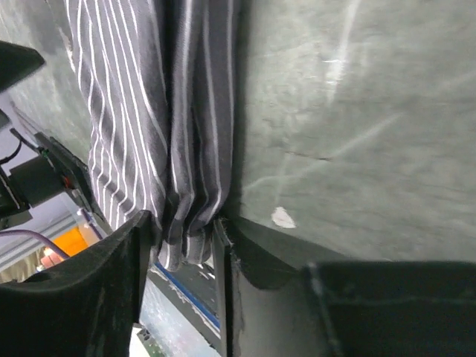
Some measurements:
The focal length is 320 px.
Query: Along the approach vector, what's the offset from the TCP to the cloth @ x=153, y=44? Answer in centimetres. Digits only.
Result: 1.1
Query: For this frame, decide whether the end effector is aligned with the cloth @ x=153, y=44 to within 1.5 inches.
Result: nope
